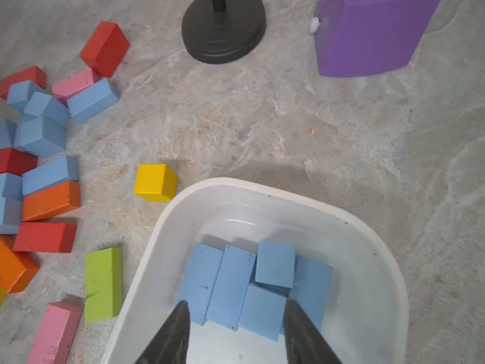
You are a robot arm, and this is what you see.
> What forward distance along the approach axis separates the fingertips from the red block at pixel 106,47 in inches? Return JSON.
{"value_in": 10.5}
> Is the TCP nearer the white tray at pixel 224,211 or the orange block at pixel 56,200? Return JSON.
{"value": "white tray"}
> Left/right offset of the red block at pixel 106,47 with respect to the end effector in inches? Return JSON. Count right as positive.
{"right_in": -7.1}
